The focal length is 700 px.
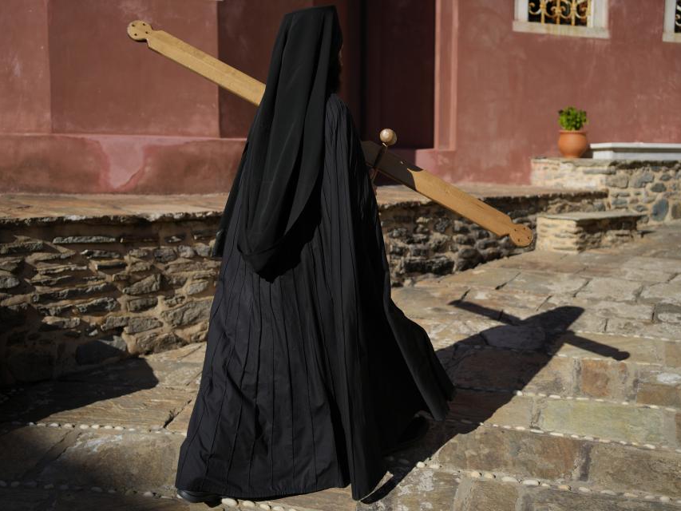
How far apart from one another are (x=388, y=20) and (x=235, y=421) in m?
7.62

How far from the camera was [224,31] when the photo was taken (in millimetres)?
6086

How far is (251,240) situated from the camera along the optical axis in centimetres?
243

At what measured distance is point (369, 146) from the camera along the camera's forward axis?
282 cm

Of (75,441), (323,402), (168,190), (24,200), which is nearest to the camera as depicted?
(323,402)

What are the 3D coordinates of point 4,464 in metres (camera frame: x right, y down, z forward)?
(-1.38, 0.86, 2.90)

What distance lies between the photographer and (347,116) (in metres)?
2.52

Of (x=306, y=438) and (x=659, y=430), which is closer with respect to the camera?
(x=306, y=438)

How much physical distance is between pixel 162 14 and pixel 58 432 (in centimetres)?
392

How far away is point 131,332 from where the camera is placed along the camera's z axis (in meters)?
4.27

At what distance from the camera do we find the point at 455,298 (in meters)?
5.64

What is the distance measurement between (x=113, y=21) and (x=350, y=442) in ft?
15.1

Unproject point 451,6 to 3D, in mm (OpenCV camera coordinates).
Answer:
(1333, -2988, 8432)

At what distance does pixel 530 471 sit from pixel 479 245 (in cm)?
421

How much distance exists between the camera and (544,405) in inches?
138

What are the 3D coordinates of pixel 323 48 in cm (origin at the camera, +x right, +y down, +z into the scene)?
(-6, -72, 244)

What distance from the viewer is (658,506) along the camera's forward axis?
2.54 m

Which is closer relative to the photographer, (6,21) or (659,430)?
(659,430)

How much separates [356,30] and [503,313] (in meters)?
5.12

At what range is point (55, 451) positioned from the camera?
2997 millimetres

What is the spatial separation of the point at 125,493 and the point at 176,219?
2019 millimetres

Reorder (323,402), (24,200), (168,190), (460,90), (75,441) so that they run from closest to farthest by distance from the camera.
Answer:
(323,402), (75,441), (24,200), (168,190), (460,90)

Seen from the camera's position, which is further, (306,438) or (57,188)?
(57,188)
